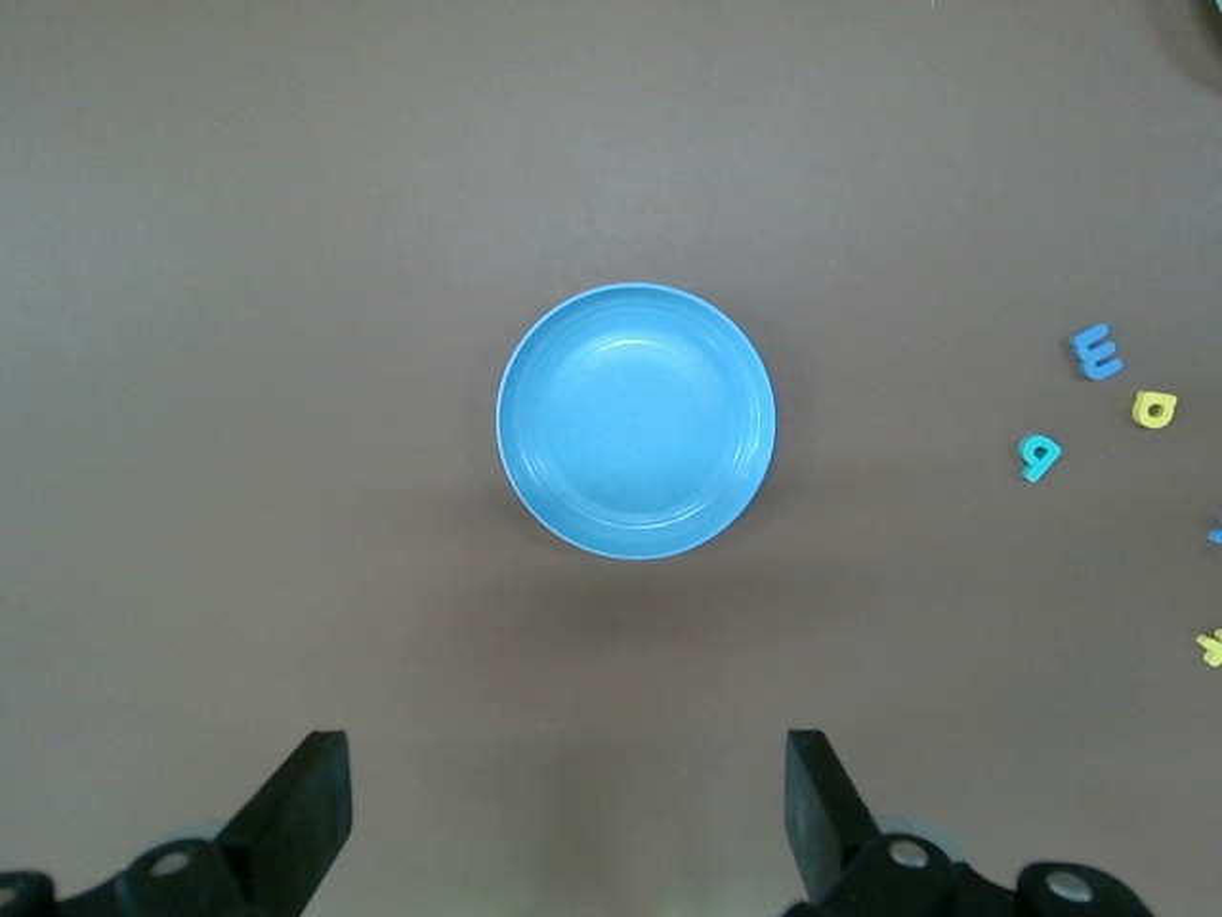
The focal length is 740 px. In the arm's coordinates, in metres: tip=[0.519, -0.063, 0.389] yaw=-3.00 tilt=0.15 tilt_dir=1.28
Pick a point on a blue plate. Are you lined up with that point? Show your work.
Blue plate: pixel (638, 421)
Going straight down, the gripper lands at: (636, 431)
Error right in the image: about 0.002 m
Error up in the image: about 0.008 m
Image right, in the arm's axes = (cos(yaw), sin(yaw)) = (cos(-3.00), sin(-3.00)) = (-0.990, -0.141)
Image up, in the arm's axes = (-sin(yaw), cos(yaw)) = (0.141, -0.990)
Move = error right * image right + error up * image up = 0.002 * (-0.990, -0.141) + 0.008 * (0.141, -0.990) = (-0.001, -0.008) m
Target = tip + move = (0.519, -0.063) + (-0.001, -0.008) = (0.518, -0.071) m
Length of the move = sqrt((-0.001)^2 + (-0.008)^2) = 0.008 m
Lined up (within 0.02 m)? 0.008 < 0.02, so yes
